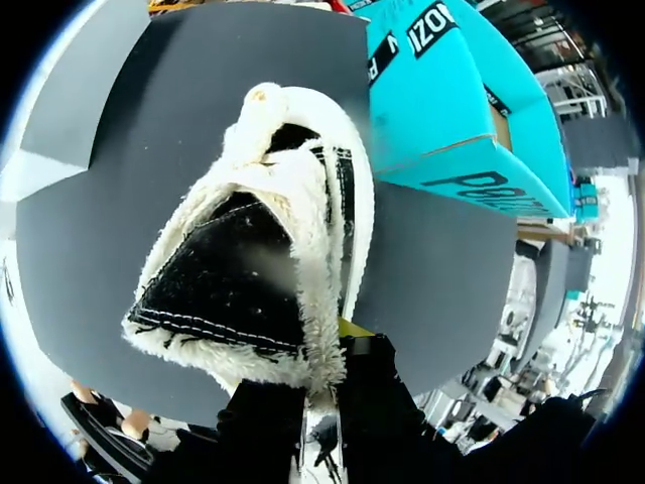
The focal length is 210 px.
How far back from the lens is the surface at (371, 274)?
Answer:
~243 millimetres
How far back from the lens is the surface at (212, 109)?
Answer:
~178 millimetres
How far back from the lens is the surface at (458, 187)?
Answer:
~201 millimetres
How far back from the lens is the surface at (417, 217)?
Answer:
~255 millimetres
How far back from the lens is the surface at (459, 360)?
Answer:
~325 millimetres
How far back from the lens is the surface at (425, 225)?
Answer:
~260 millimetres
